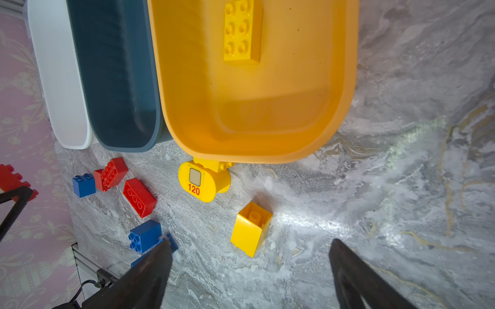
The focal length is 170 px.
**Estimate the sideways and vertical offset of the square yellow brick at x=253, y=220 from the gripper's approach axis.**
0.007 metres to the right, 0.061 metres down

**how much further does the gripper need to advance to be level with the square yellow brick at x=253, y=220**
roughly 0.075 metres

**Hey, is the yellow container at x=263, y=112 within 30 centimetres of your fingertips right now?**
yes

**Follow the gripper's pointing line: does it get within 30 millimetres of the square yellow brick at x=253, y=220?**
no

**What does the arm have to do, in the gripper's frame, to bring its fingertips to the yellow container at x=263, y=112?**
0.019 metres to the right, 0.038 metres up, 0.123 metres forward

